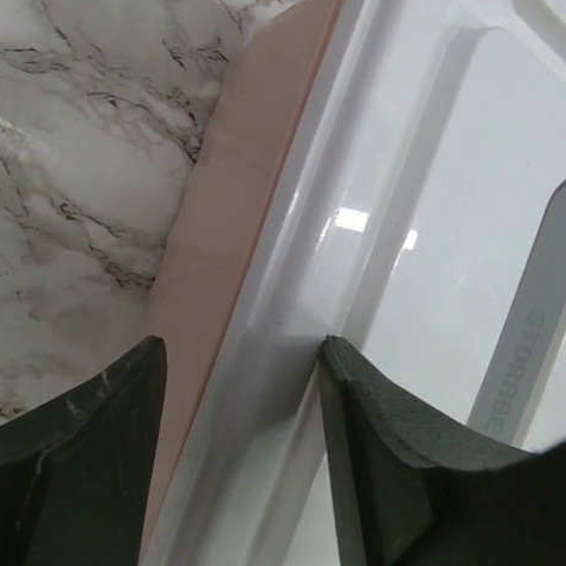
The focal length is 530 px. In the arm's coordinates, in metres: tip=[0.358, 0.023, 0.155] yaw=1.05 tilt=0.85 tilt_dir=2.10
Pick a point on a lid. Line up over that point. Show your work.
Lid: at (502, 187)
Where the gripper would land: (244, 347)
Error right in the image ≈ 0.082 m
Error up in the image ≈ 0.046 m
Image right, in the arm's axes = (cos(yaw), sin(yaw)) = (cos(1.05), sin(1.05)) = (0.498, 0.867)
Image up, in the arm's axes = (-sin(yaw), cos(yaw)) = (-0.867, 0.498)
Move = error right × image right + error up × image up = 0.082 × (0.498, 0.867) + 0.046 × (-0.867, 0.498) = (0.001, 0.094) m
Target = tip + move = (0.358, 0.023) + (0.001, 0.094) = (0.359, 0.117) m
Length of the move = √(0.001² + 0.094²) = 0.094 m
Lined up already (within 0.02 m)? 0.094 ≥ 0.02, so no
